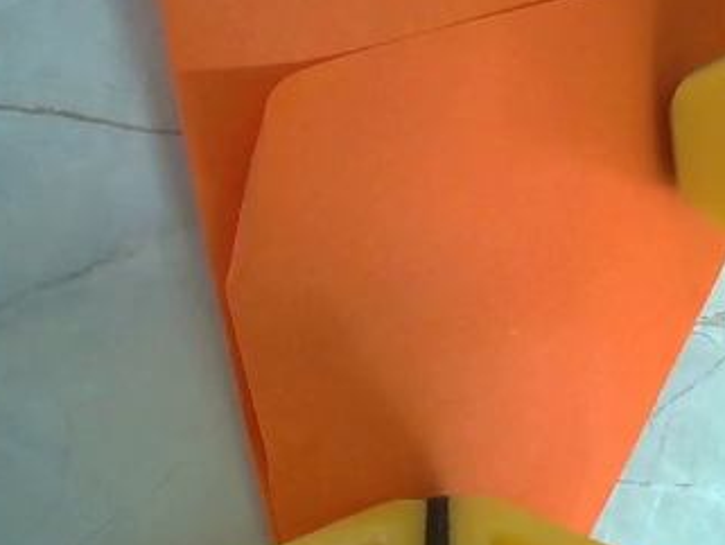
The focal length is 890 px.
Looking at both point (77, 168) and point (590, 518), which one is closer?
point (77, 168)

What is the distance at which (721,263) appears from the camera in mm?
105

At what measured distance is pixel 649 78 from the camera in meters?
0.09

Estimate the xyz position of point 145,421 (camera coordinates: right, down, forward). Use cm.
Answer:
(-1.9, 1.3, 8.1)

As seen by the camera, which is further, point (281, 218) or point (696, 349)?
point (696, 349)

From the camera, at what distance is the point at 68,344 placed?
77 mm

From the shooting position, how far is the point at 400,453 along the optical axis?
9.1cm

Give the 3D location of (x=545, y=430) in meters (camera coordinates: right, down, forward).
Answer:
(0.020, 0.017, 0.098)

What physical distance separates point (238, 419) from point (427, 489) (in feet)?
0.07

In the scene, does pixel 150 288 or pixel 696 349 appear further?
pixel 696 349

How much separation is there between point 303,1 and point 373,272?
0.086 ft

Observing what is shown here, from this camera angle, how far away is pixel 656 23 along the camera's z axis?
0.306 feet

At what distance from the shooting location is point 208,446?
84 millimetres

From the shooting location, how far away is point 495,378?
94mm

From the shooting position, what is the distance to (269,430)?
0.09m

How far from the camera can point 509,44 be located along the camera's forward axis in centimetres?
8.7

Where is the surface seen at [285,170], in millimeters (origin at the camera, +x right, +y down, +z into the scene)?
(-7, -9, 81)

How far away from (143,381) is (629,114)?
2.23 inches

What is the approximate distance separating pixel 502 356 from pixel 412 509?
18 millimetres

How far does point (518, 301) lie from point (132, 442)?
0.132 feet

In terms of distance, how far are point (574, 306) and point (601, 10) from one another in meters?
0.03
